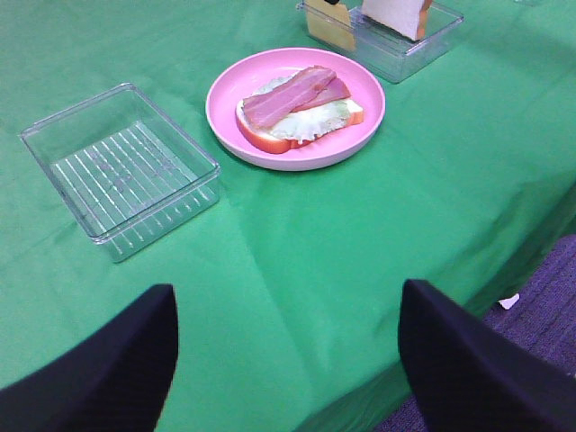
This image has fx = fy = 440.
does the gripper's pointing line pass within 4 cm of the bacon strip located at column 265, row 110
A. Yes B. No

A

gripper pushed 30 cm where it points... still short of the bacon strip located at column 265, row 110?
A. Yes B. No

A

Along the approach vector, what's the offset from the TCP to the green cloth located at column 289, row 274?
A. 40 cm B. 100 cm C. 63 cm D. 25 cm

D

